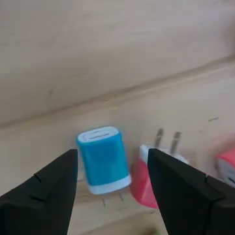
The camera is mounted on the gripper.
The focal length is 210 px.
1. How distant is the red plug at x=143, y=185 from the gripper fingertips?
[a] 21 mm
[b] 42 mm
b
